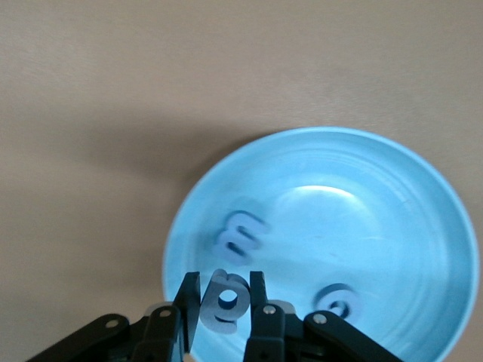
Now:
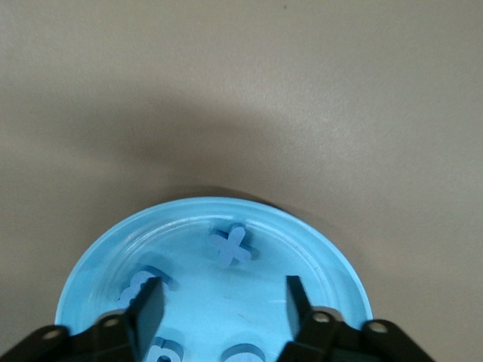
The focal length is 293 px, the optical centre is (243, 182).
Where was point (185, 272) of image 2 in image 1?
[277, 214]
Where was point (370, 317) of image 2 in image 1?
[472, 240]
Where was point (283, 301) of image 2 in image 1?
[375, 237]
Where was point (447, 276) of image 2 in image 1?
out of view
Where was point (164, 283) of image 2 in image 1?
[260, 225]
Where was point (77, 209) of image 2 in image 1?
[172, 160]
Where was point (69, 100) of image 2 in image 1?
[162, 55]
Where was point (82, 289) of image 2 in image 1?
[185, 232]
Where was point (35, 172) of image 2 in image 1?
[133, 127]
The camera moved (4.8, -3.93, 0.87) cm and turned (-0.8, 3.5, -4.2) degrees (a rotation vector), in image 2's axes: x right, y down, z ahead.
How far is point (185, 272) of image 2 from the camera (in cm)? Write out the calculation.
Match in image 1: (277, 214)
Lens distortion: small
Corrected for the turn = (277, 214) rotated by (0.8, -3.5, 4.2) degrees = (257, 211)
Disparity in x = 257 − 185 = 72 px
Pixels from centre = 257 − 243 = 14 px
Depth = (focal length × move right − pixels from centre × move ahead) ÷ disparity = (293 × 4.8 − 14 × 0.87) ÷ 72 = (1406.4 − 12.18) ÷ 72 = 1394.22 ÷ 72 = 19.4 cm
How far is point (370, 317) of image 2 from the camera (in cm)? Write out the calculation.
Match in image 1: (472, 240)
Lens distortion: small
Corrected for the turn = (472, 240) rotated by (0.8, -3.5, 4.2) degrees = (439, 249)
Disparity in x = 439 − 370 = 69 px
Pixels from centre = 439 − 243 = 196 px
Depth = (focal length × move right − pixels from centre × move ahead) ÷ disparity = (293 × 4.8 − 196 × 0.87) ÷ 69 = (1406.4 − 170.52) ÷ 69 = 1235.88 ÷ 69 = 17.9 cm
